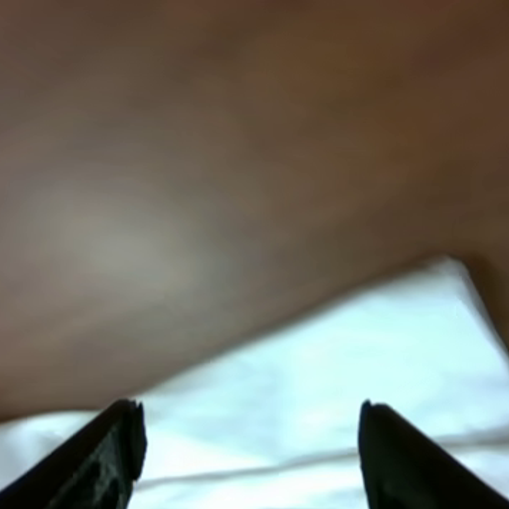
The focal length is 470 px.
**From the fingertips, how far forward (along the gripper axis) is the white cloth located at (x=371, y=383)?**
Approximately 12 cm.

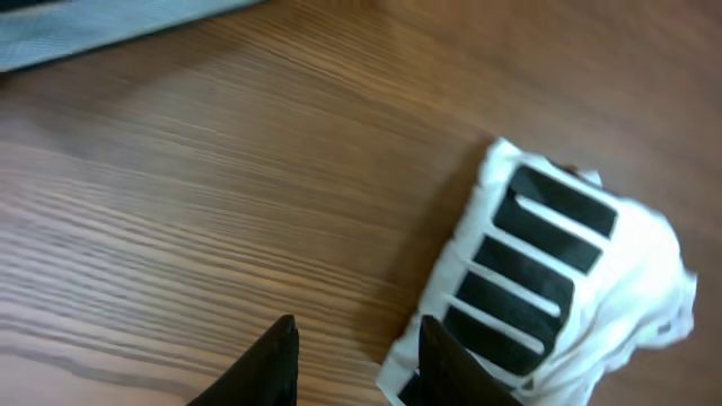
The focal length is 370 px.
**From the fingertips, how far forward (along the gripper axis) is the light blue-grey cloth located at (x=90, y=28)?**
Approximately 15 cm.

